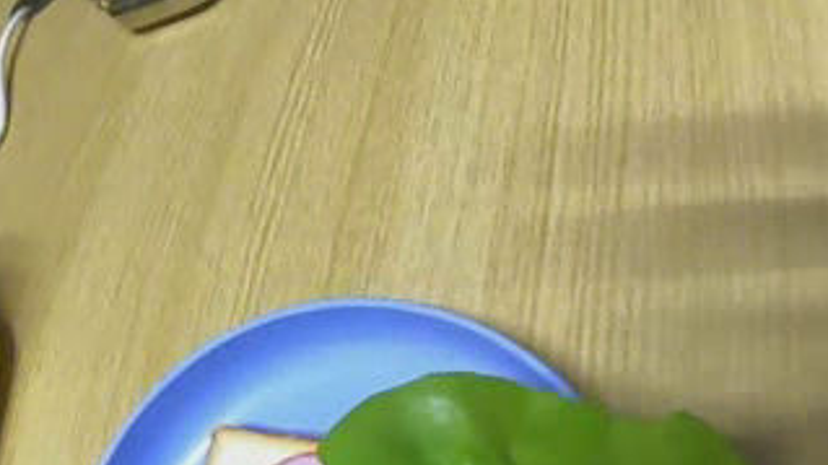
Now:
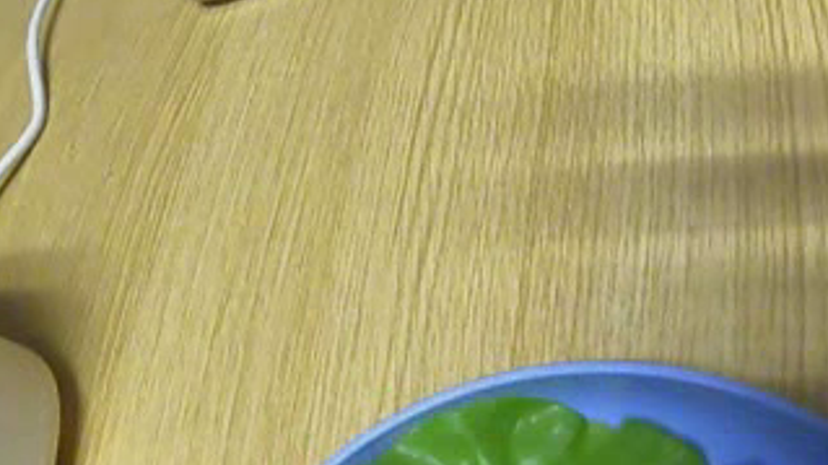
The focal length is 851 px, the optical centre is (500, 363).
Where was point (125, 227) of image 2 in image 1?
[60, 216]
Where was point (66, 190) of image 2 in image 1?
[18, 187]
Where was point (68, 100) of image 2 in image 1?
[25, 113]
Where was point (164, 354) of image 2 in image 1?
[78, 316]
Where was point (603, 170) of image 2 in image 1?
[405, 159]
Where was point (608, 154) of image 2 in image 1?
[411, 147]
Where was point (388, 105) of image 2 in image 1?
[256, 114]
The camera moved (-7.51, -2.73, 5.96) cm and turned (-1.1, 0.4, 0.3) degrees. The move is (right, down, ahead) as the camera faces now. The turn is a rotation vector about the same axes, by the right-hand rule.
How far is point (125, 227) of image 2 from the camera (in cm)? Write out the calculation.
Same point in image 1: (60, 216)
Lens distortion: too large to triangulate
Depth by eye: about 33.7 cm
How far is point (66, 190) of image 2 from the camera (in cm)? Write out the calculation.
Same point in image 1: (18, 187)
Lens distortion: too large to triangulate
Depth by eye: about 36.2 cm
